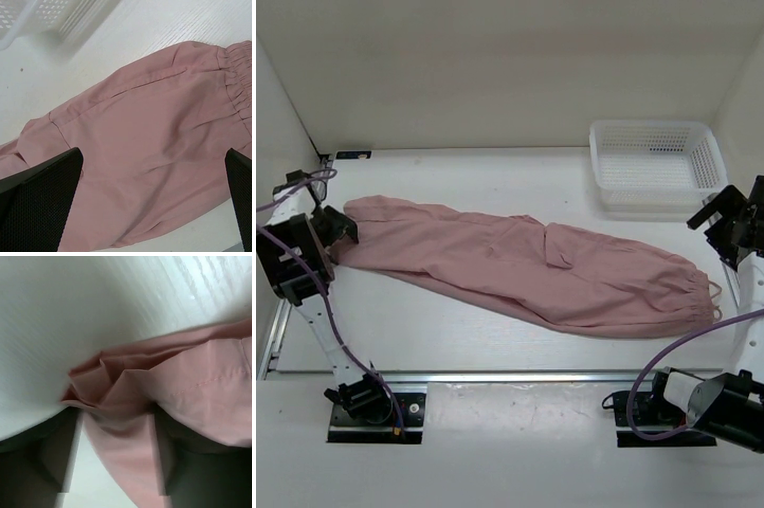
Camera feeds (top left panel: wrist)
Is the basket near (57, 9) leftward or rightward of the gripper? The basket near (57, 9)? left.
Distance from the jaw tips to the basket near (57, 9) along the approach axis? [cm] 29.5 cm in the pointing direction.
